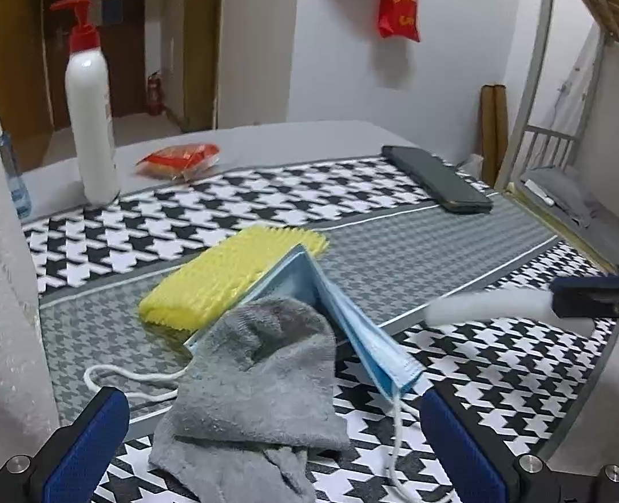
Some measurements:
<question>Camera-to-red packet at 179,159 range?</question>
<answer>33.5 cm</answer>
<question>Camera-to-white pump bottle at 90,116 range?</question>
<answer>24.0 cm</answer>
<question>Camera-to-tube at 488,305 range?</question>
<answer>17.9 cm</answer>
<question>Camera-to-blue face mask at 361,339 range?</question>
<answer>16.2 cm</answer>
